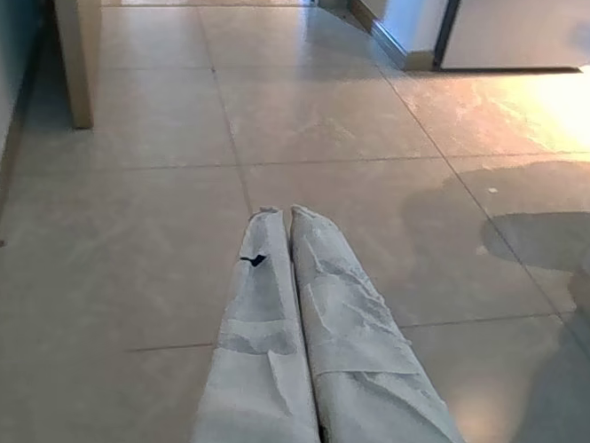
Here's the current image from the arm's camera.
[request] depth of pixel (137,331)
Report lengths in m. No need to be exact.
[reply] 1.1 m.
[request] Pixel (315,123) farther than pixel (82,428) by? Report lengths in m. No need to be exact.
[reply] 0.9 m.
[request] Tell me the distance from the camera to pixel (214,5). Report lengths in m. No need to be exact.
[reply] 2.5 m.
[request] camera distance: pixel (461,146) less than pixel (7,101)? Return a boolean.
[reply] False
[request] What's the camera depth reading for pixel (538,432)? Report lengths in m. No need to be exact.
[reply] 1.0 m.
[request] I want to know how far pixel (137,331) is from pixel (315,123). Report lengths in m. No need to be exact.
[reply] 1.0 m.
